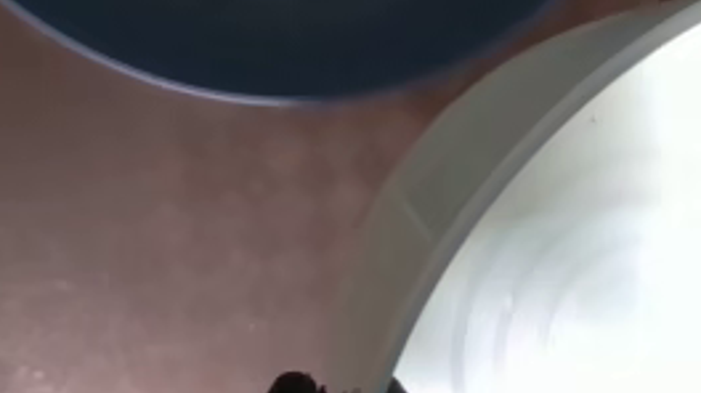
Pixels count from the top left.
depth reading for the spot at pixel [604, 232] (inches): 5.0
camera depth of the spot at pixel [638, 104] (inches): 4.8
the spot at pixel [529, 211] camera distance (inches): 4.9
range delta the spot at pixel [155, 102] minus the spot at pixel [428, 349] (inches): 4.6
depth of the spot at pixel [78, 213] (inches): 9.5
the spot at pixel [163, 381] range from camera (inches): 10.1
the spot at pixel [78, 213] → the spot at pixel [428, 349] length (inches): 5.8
